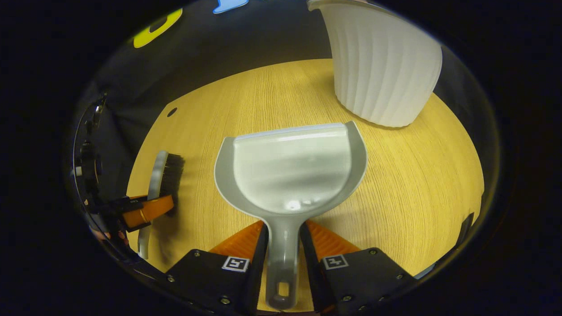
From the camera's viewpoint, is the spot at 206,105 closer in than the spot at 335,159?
no
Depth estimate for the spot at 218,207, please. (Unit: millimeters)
181 millimetres
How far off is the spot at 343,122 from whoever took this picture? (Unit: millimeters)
218 millimetres
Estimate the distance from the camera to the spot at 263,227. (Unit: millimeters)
118 millimetres
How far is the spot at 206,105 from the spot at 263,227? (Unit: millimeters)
362 millimetres
